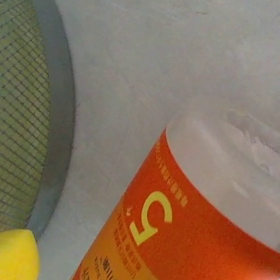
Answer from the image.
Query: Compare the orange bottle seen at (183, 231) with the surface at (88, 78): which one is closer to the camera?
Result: The orange bottle seen at (183, 231) is nearer the lens.
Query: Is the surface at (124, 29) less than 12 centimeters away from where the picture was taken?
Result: No
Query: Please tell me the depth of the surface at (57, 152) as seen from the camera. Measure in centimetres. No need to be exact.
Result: The surface at (57, 152) sits about 16 centimeters away.
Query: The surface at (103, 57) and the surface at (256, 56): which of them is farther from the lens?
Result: The surface at (103, 57), it's more distant.
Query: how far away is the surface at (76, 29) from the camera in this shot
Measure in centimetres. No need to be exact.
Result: It's roughly 16 centimeters from the lens.
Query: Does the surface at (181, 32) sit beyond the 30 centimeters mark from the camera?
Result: No
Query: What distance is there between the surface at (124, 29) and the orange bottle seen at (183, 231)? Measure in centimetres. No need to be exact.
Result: Around 10 centimeters.
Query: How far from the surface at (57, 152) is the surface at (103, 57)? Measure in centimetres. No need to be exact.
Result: Straight line: 5 centimeters.
